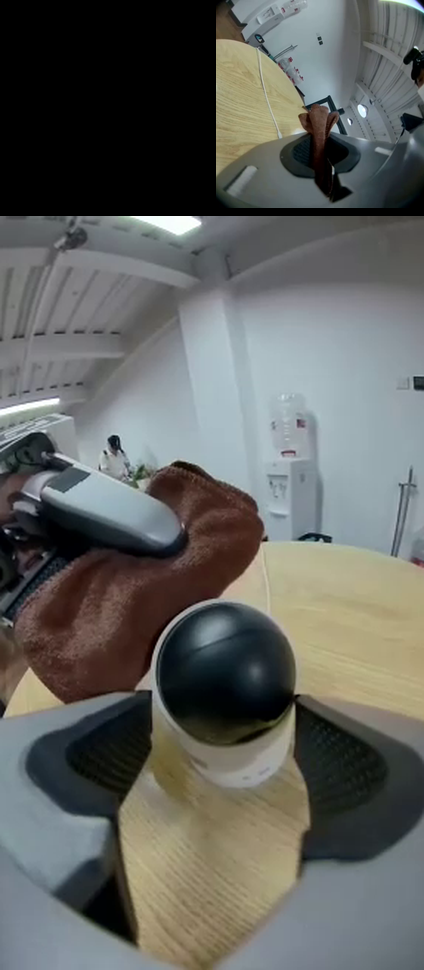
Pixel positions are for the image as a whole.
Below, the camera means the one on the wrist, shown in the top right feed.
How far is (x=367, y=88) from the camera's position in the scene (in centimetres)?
233.1

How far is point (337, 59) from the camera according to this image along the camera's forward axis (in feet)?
5.169

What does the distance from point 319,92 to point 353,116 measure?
388.8 centimetres

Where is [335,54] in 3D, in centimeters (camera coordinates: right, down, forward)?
(47.4, -140.4, 143.6)

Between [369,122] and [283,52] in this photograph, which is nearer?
[283,52]

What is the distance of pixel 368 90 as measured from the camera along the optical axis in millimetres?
2273

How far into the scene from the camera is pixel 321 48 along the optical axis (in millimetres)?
1222

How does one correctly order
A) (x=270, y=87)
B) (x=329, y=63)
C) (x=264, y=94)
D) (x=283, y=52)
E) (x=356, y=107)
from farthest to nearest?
(x=356, y=107) → (x=329, y=63) → (x=283, y=52) → (x=270, y=87) → (x=264, y=94)

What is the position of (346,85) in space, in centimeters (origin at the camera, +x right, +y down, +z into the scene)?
(123.1, -85.7, 269.2)

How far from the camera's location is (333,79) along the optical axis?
2207 mm

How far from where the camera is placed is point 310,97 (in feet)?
8.930

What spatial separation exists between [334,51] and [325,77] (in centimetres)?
88.0

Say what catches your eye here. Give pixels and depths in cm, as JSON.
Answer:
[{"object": "cloth", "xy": [318, 121], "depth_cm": 9.1}]

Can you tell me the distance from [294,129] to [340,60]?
2150 millimetres

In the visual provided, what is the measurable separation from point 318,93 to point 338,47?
1.806 meters

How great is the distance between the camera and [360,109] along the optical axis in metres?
1.992

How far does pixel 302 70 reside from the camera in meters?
1.577

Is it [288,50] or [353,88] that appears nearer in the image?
[288,50]
